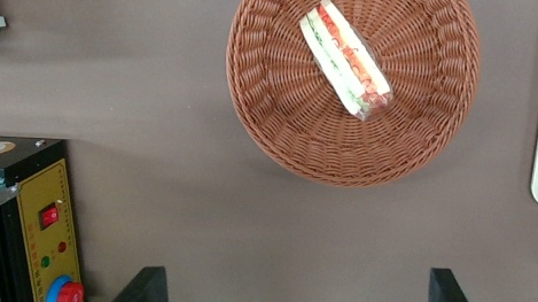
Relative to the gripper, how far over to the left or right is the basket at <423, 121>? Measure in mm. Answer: right 128 millimetres
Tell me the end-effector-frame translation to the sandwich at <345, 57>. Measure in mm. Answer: right 26 millimetres; up 78 millimetres; forward 328 millimetres
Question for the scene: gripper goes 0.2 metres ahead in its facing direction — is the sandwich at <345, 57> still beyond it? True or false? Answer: true
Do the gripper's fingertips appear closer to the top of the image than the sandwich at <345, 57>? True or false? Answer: false
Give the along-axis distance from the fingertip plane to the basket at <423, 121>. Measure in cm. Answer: 40.7 centimetres
